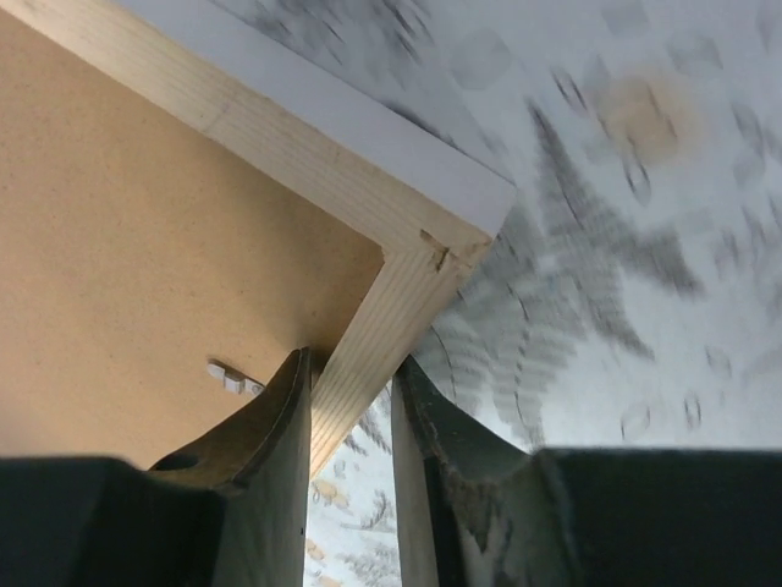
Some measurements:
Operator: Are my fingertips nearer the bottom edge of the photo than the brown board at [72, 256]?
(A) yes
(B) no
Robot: A
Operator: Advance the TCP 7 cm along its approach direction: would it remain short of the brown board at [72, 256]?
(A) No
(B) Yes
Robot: A
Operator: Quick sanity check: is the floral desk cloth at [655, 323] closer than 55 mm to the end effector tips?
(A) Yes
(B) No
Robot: B
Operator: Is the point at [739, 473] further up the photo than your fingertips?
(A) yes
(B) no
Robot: B
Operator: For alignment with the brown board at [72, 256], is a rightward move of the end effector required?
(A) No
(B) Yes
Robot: A
